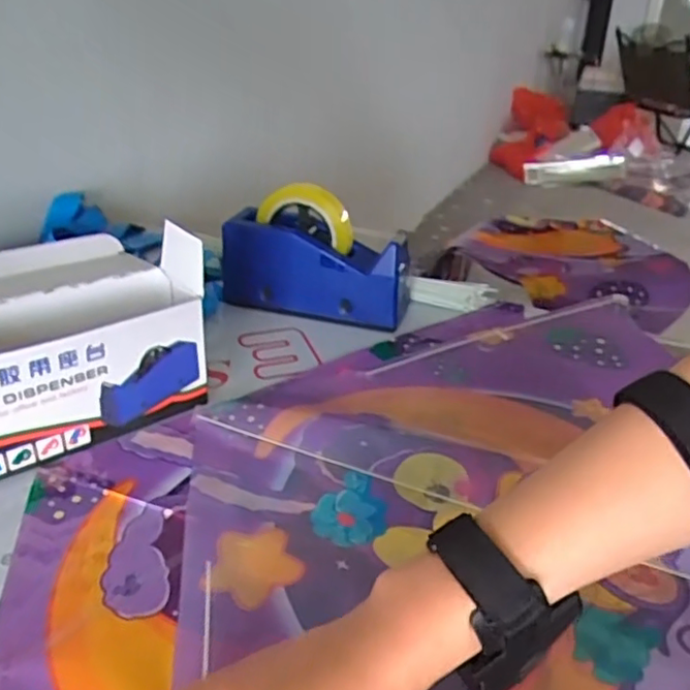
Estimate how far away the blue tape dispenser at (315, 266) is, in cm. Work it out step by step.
Edges: (221, 261), (410, 261)
Real size ≈ 20.6 cm
Size in the image = 410 - 221 = 189 px
Focal length ≈ 650 px
Depth = focal length · real size / size in the image = 650 · 20.6 / 189 = 70.8 cm
